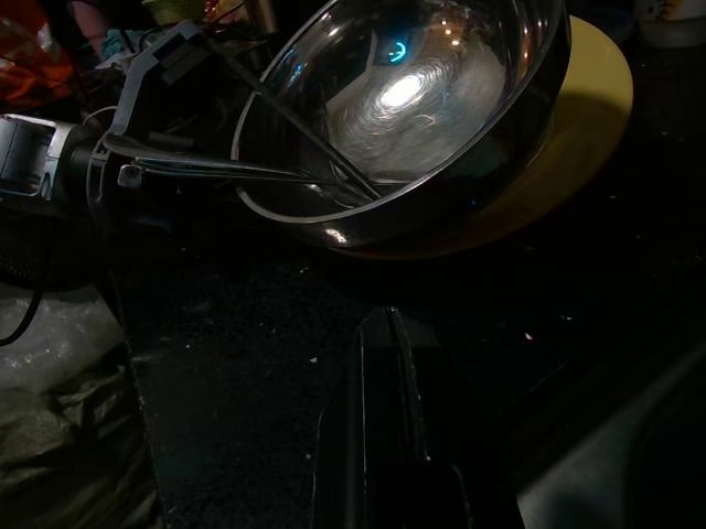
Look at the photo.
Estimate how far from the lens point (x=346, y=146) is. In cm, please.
24.8 centimetres, roughly.
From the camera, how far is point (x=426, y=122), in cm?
Around 22.9 centimetres.
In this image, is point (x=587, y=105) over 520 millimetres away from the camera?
no
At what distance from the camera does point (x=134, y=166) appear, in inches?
That's 8.3 inches.
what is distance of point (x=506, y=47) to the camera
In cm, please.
It's about 20.5 centimetres away.
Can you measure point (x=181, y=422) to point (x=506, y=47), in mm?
About 222 millimetres, straight-line.
